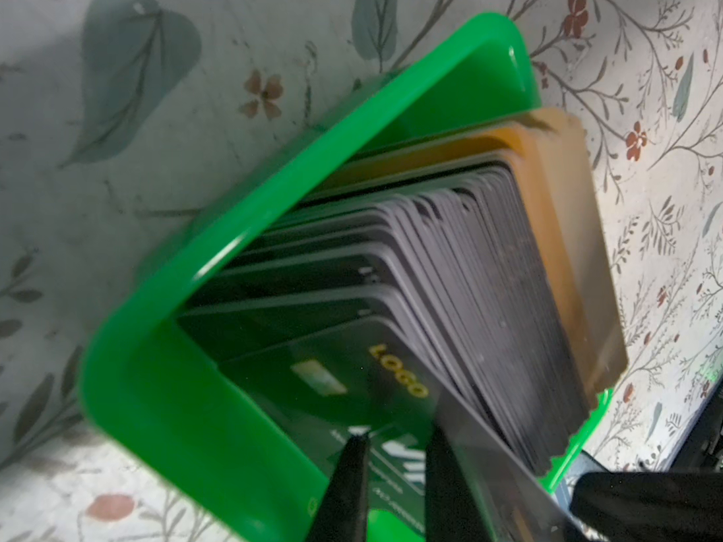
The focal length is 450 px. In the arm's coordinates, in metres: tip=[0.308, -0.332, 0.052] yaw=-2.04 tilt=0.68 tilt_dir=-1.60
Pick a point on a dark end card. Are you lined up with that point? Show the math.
Dark end card: pixel (361, 381)
Going straight down, the gripper lands at: (389, 466)
Error right in the picture: about -0.007 m
Error up in the picture: about 0.022 m
Picture right, in the arm's axes = (cos(yaw), sin(yaw)) = (cos(-2.04), sin(-2.04)) = (-0.452, -0.892)
Picture up, in the arm's axes = (-sin(yaw), cos(yaw)) = (0.892, -0.452)
Move = error right * picture right + error up * picture up = -0.007 * (-0.452, -0.892) + 0.022 * (0.892, -0.452) = (0.023, -0.004) m
Goal = tip + move = (0.308, -0.332) + (0.023, -0.004) = (0.331, -0.336) m
Length of the move = sqrt(0.023^2 + (-0.004)^2) = 0.023 m
Lined up (within 0.02 m)? 0.023 >= 0.02, so no
